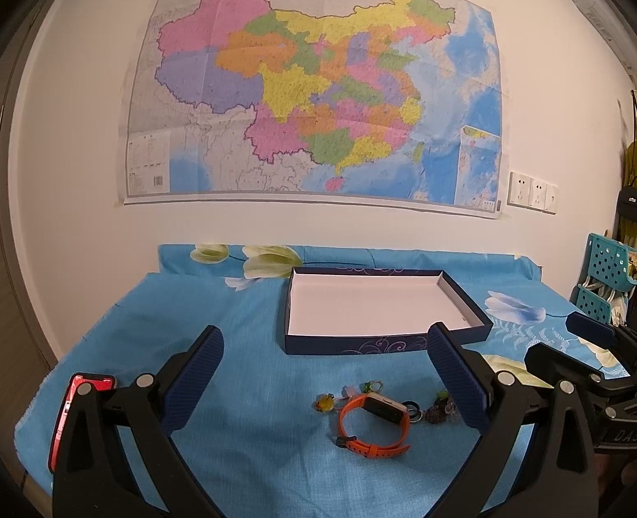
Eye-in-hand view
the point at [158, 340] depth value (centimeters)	28
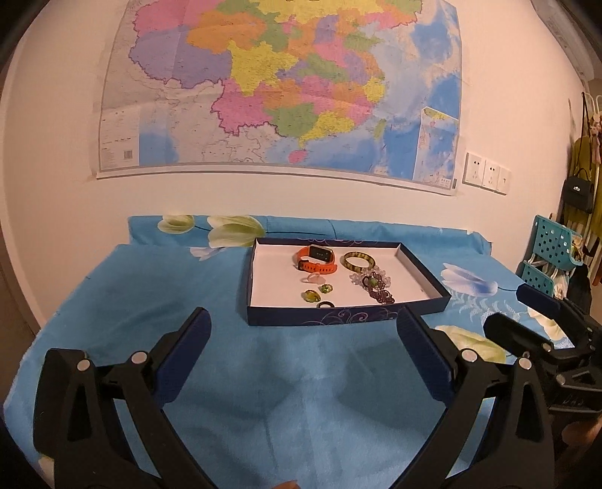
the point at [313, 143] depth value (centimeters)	44
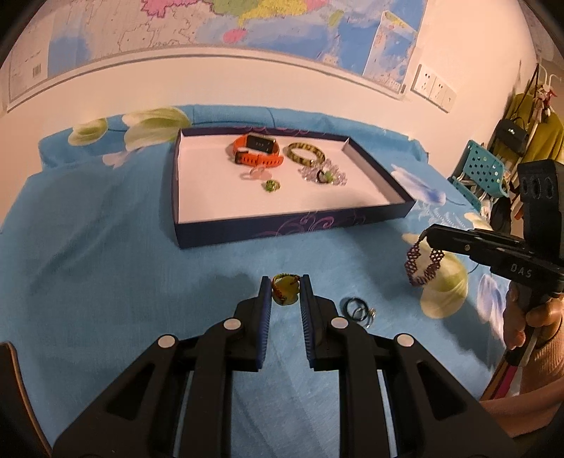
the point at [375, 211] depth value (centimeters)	24
